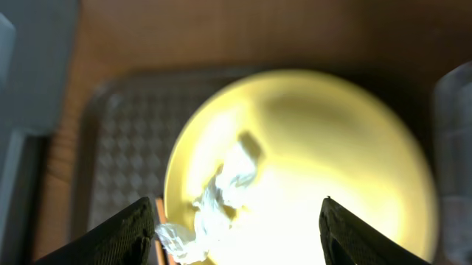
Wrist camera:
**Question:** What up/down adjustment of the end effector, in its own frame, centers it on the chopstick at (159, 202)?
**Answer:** 0.081 m down.

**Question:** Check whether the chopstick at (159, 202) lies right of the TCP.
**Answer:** No.

